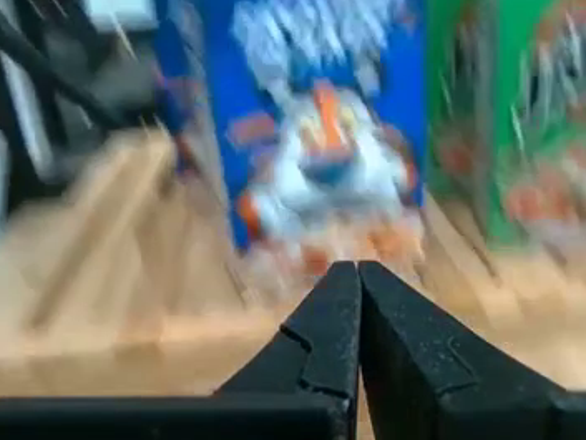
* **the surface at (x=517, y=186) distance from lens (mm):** 199
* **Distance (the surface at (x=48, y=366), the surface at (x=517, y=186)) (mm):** 175
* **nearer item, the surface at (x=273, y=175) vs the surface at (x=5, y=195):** surface at (x=273, y=175)
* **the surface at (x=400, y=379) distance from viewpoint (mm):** 73
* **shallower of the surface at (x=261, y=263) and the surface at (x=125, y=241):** surface at (x=261, y=263)
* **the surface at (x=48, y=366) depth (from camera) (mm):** 179
